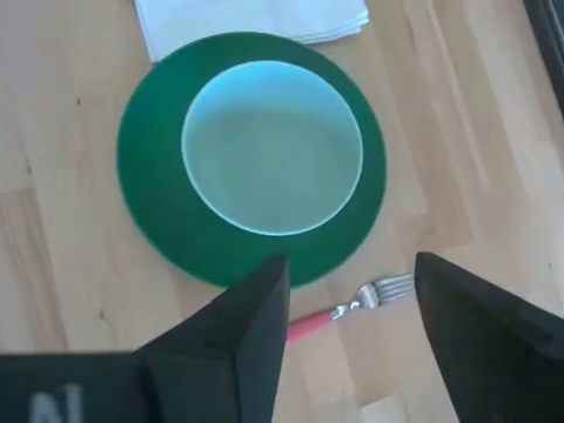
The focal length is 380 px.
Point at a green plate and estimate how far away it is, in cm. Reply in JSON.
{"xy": [217, 252], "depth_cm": 34.7}
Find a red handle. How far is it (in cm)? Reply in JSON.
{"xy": [309, 323], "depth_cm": 37.8}
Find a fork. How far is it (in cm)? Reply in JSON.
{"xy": [382, 291], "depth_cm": 40.4}
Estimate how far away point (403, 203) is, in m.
0.43
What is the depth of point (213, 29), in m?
0.40
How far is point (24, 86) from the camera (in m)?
0.35
